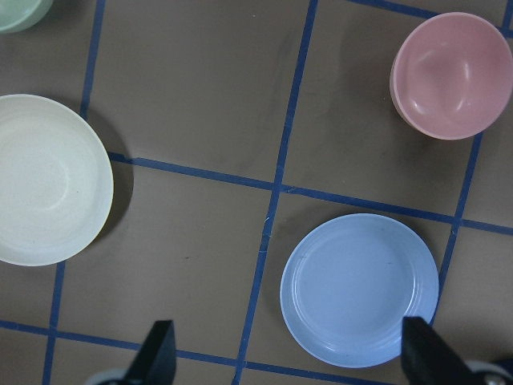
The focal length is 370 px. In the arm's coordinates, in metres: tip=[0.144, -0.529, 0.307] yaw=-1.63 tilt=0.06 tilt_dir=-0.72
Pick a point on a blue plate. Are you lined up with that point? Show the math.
Blue plate: at (361, 273)
Where the gripper would land: (258, 223)
Gap right in the picture ~ 0.132 m
Gap up in the picture ~ -0.069 m
Picture right, in the arm's axes = (cos(yaw), sin(yaw)) = (cos(-1.63), sin(-1.63)) = (-0.059, -0.998)
Picture up, in the arm's axes = (-sin(yaw), cos(yaw)) = (0.998, -0.059)
Move = gap right * picture right + gap up * picture up = 0.132 * (-0.059, -0.998) + (-0.069) * (0.998, -0.059) = (-0.077, -0.128) m
New position = tip + move = (0.144, -0.529) + (-0.077, -0.128) = (0.067, -0.657) m
Distance to move = sqrt((-0.077)**2 + (-0.128)**2) = 0.149 m
Lined up (within 0.02 m)? 0.149 >= 0.02, so no
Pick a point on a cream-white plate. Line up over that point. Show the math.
Cream-white plate: at (56, 172)
Where the gripper would land: (258, 223)
Gap right in the picture ~ -0.245 m
Gap up in the picture ~ 0.072 m
Picture right, in the arm's axes = (cos(yaw), sin(yaw)) = (cos(-1.63), sin(-1.63)) = (-0.059, -0.998)
Picture up, in the arm's axes = (-sin(yaw), cos(yaw)) = (0.998, -0.059)
Move = gap right * picture right + gap up * picture up = -0.245 * (-0.059, -0.998) + 0.072 * (0.998, -0.059) = (0.086, 0.240) m
New position = tip + move = (0.144, -0.529) + (0.086, 0.240) = (0.230, -0.289) m
Distance to move = sqrt(0.086**2 + 0.240**2) = 0.255 m
Lined up to begin with (within 0.02 m)? 0.255 >= 0.02, so no
